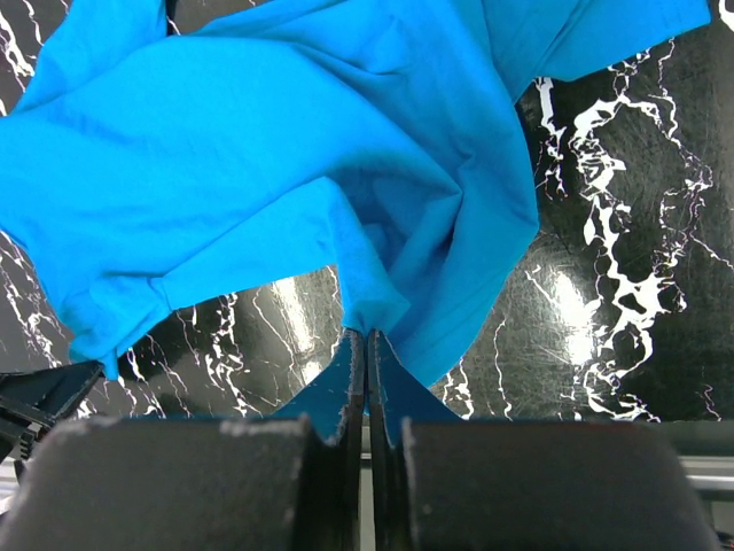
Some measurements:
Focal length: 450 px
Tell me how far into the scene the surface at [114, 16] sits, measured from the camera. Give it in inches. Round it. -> About 13 in.
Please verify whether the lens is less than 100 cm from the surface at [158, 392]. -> Yes.
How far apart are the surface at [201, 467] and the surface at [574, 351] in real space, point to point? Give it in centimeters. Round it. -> It comes to 32 cm.
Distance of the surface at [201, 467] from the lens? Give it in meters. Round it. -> Depth: 0.03 m.
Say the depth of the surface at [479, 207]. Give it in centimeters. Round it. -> I'd estimate 26 cm.
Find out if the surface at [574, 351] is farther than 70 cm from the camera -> No.
